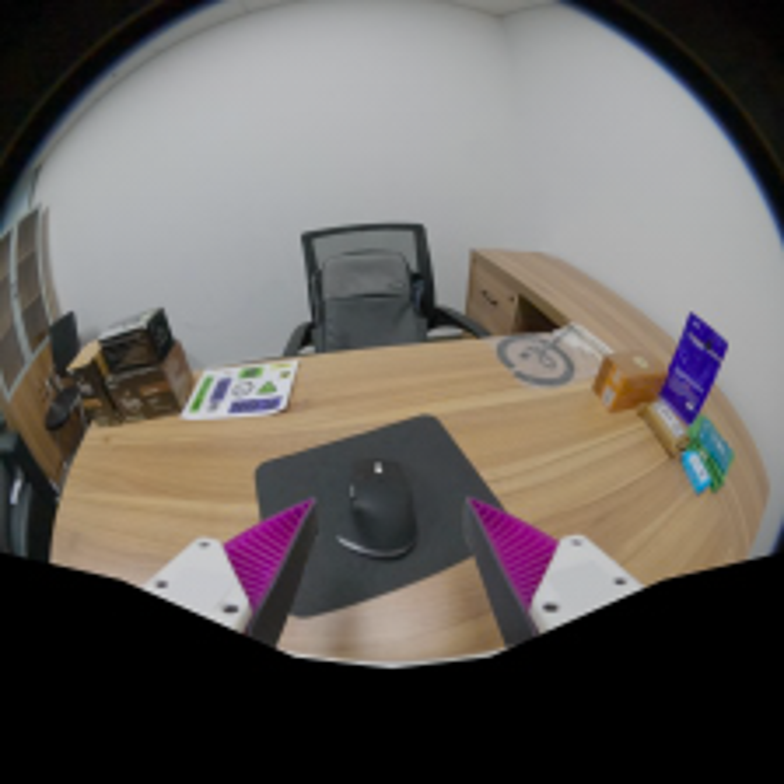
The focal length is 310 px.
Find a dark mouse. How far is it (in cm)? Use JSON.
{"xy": [383, 523], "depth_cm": 27.1}
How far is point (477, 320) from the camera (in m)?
1.303
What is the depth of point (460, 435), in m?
0.402
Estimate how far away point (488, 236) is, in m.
1.516
